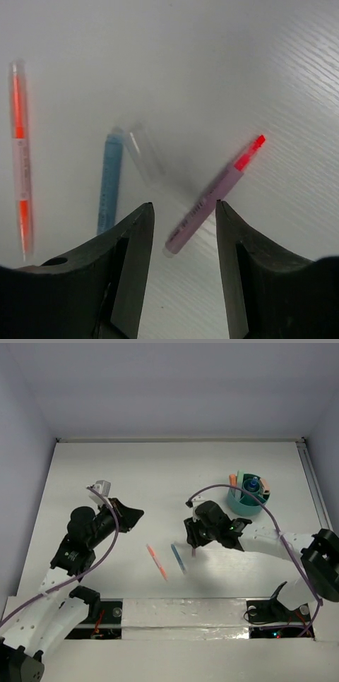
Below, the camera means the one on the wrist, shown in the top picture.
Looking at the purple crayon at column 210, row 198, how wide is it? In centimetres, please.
1.3 cm
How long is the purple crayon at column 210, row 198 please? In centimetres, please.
10.5 cm
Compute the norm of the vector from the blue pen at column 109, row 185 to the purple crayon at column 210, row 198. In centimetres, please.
7.3 cm
